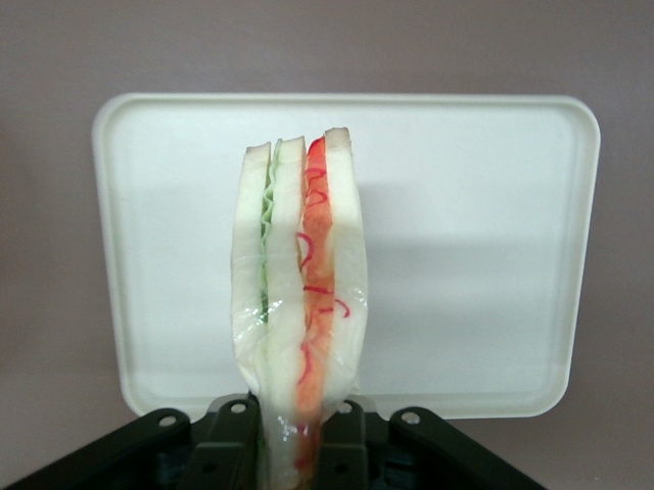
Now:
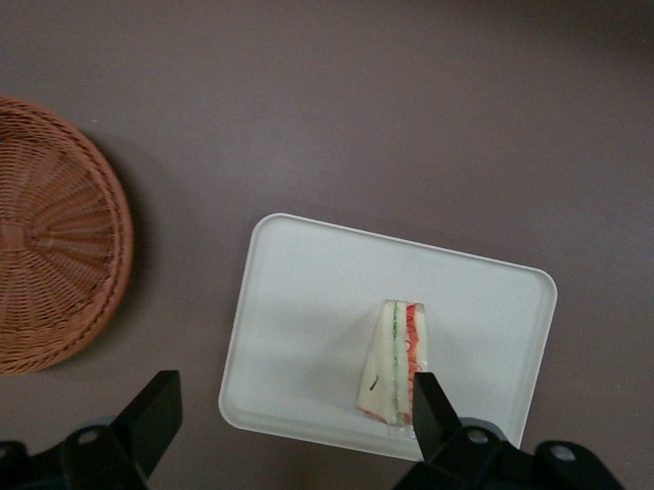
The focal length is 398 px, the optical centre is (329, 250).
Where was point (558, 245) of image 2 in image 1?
[594, 52]
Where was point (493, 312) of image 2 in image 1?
[500, 185]
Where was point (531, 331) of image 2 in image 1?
[565, 202]
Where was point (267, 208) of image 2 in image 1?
[112, 93]
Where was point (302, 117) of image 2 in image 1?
out of view
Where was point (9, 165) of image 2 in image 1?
out of view
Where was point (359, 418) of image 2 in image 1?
hidden
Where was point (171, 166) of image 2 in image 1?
out of view
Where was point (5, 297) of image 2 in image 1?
out of view
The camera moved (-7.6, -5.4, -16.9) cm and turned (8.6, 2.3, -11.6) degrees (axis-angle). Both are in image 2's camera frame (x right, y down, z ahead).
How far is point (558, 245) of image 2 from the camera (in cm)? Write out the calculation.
Same point in image 1: (594, 52)
Lens distortion: small
Without the rotation = (594, 52) rotated by (-8.6, -2.3, 11.6) degrees = (585, 176)
Disparity in y = 176 - 245 = -69 px
Pixels from centre = 176 - 250 = -74 px
Depth = (focal length × move down - pixels from centre × move ahead) / disparity = (398 × (-5.4) - (-74) × (-16.9)) / (-69) = (-2149.2 - 1250.6) / (-69) = -3399.8 / (-69) = 49.3 cm
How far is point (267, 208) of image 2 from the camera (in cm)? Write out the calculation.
Same point in image 1: (112, 93)
Lens distortion: small
Without the rotation = (112, 93) rotated by (-8.6, -2.3, 11.6) degrees = (133, 116)
Disparity in x = 133 - 267 = -134 px
Pixels from centre = 133 - 329 = -196 px
Depth = (focal length × move right - pixels from centre × move ahead) / disparity = (398 × (-7.6) - (-196) × (-16.9)) / (-134) = (-3024.8 - 3312.4) / (-134) = -6337.2 / (-134) = 47.3 cm
